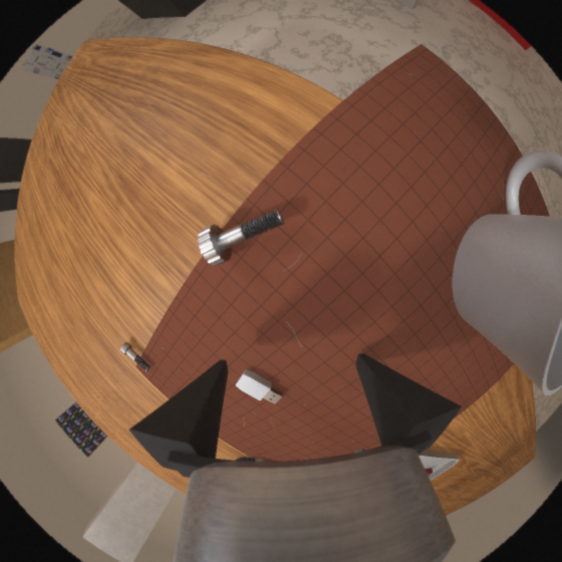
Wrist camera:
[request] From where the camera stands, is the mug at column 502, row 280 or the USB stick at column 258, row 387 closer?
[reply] Measured from the camera, the closer of the mug at column 502, row 280 and the USB stick at column 258, row 387 is the mug.
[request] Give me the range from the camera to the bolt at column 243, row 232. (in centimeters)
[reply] Looking through the camera, the bolt at column 243, row 232 is about 11.3 centimeters away.
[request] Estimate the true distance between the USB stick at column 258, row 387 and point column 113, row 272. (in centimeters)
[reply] The distance separating the USB stick at column 258, row 387 and point column 113, row 272 is roughly 17.1 centimeters.
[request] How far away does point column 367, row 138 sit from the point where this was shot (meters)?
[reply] In camera coordinates, point column 367, row 138 has a depth of 0.101 meters.
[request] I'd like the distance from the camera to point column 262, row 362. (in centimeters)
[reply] The camera sees point column 262, row 362 at a depth of 15.2 centimeters.
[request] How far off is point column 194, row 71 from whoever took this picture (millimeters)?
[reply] The distance between the lens and point column 194, row 71 is 103 millimeters.
